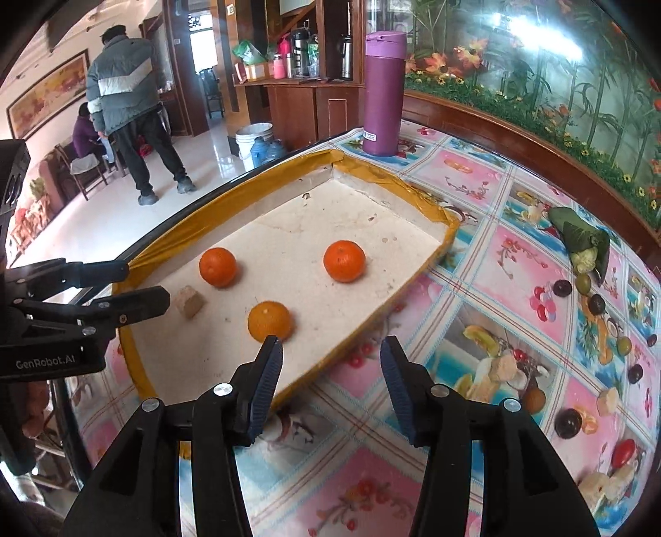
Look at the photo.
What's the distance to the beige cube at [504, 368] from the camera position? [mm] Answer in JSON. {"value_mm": 151}
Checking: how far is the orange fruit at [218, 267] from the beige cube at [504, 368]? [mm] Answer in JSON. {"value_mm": 248}
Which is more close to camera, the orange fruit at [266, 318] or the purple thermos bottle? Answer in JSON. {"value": "orange fruit"}
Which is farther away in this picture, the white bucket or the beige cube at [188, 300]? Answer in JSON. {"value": "white bucket"}
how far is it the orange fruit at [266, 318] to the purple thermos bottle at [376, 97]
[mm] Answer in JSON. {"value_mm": 357}
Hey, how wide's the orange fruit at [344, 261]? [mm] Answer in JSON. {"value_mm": 35}
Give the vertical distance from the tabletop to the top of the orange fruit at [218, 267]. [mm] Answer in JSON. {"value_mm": 29}
